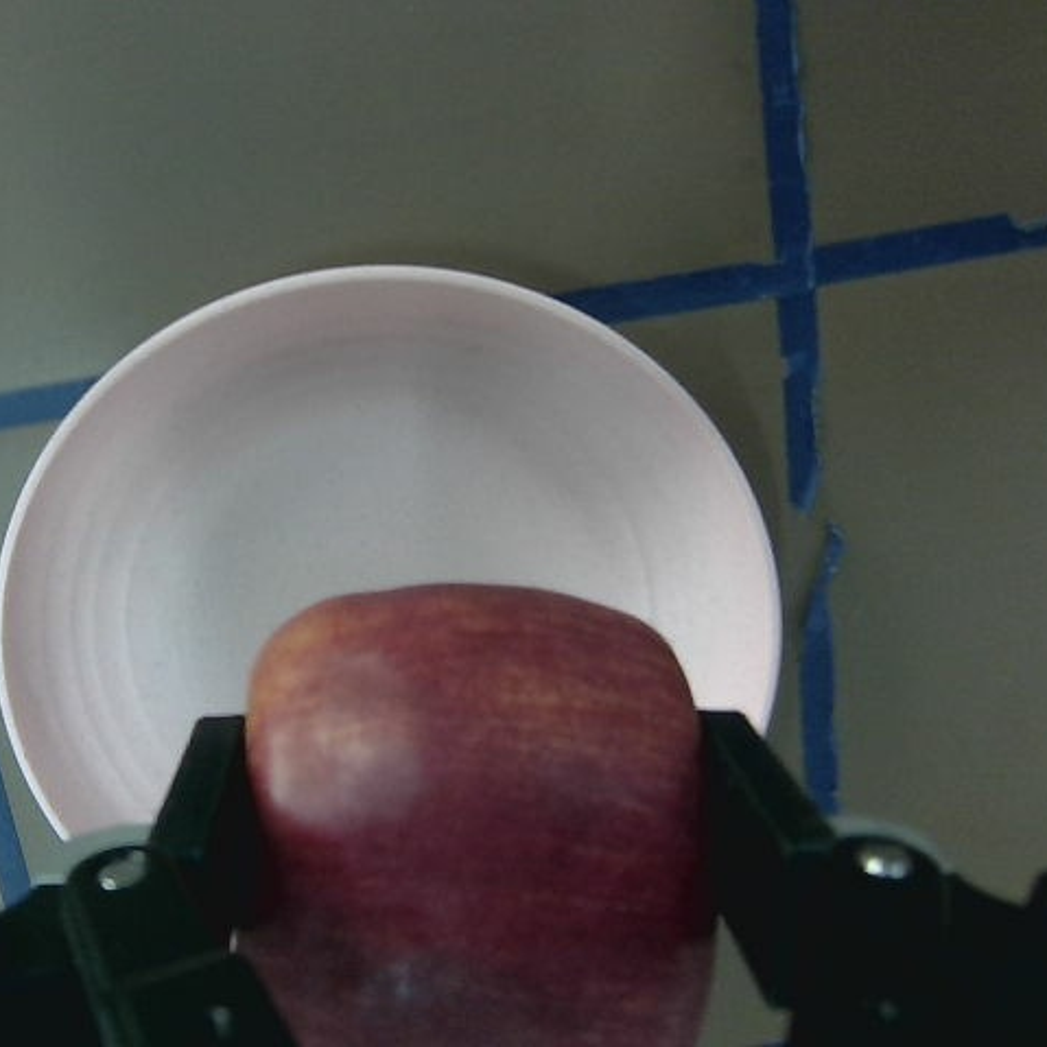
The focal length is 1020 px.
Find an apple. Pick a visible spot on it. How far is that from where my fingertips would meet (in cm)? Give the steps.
Where the fingertips would meet: at (469, 766), depth ~ 15.9 cm
Apple: at (473, 753), depth ~ 13.1 cm
Forward = object depth - fingertip depth = 13.1 - 15.9 = -2.8 cm
Right of the fingertips ~ -0.2 cm
Down from the fingertips ~ -0.9 cm
Total distance = sqrt(forward**2 + right**2 + down**2) = sqrt((-2.8)**2 + (-0.2)**2 + (-0.9)**2) = 2.9 cm
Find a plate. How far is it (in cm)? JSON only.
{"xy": [350, 429], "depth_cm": 26.1}
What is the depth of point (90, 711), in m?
0.273
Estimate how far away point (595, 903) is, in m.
0.129
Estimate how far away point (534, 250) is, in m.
0.256
